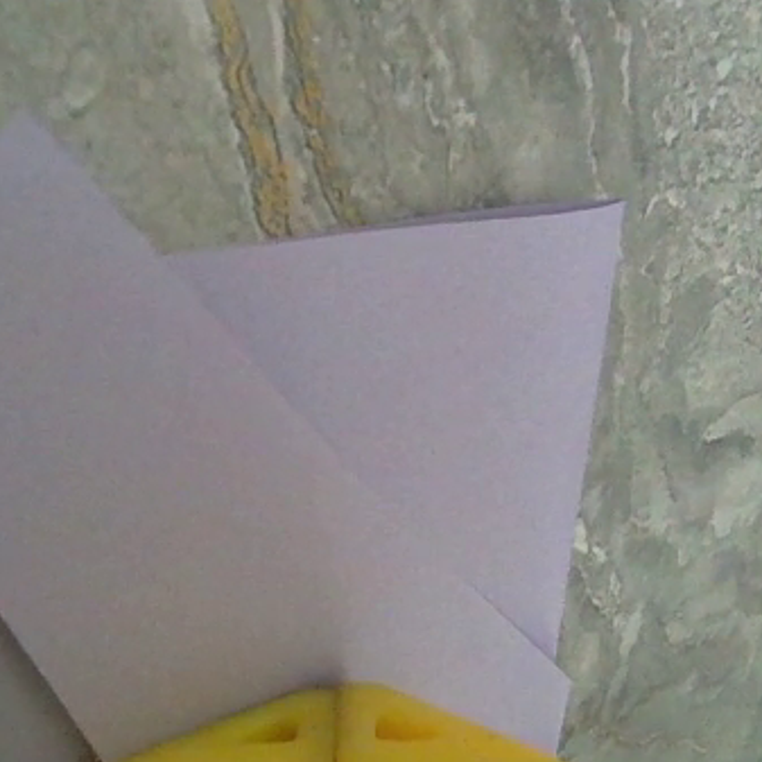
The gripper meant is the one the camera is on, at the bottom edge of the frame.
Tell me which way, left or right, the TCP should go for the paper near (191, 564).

Left

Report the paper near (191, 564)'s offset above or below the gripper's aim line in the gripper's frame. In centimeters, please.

Up by 2.9cm

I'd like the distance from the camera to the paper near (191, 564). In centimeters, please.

About 7.2cm

